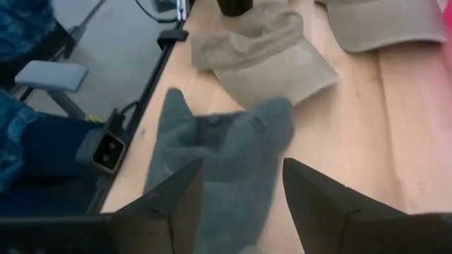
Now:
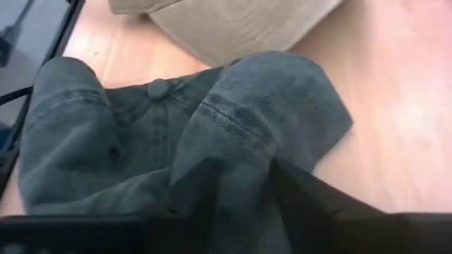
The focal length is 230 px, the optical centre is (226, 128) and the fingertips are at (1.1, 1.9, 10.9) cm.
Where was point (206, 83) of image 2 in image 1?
[240, 117]
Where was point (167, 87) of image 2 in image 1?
[219, 118]
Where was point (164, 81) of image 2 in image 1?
[218, 115]
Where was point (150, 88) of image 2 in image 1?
[210, 119]
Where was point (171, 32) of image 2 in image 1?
[226, 85]
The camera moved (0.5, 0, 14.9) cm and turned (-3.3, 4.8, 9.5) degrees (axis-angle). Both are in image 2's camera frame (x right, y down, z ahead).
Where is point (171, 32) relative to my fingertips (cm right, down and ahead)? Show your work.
Match in image 1: (226, 85)
Lens distortion: small
Corrected for the turn = (226, 85) rotated by (3.3, -4.8, -9.5) degrees = (198, 73)
Shift in y = 73 - 32 = 41 px
Pixels from centre = 73 - 128 = -55 px
Depth = (focal length × move down - pixels from centre × move ahead) / shift = (230 × 0 - (-55) × 14.9) / 41 = (0 - (-819.5)) / 41 = 819.5 / 41 = 20.0 cm
Right of the camera = (x - centre x) × depth / focal length = (171 - 226) × 20.0 / 230 = -4.8 cm
Down from the camera = (y - centre y) × depth / focal length = (32 - 128) × 20.0 / 230 = -8.3 cm
Offset = (right, down, depth) - fingertips = (-4.8, -8.3, 20.0) - (1.1, 1.9, 10.9) = (-5.9, -10.2, 9.1) cm
Would the fingertips close on that exact spot? no
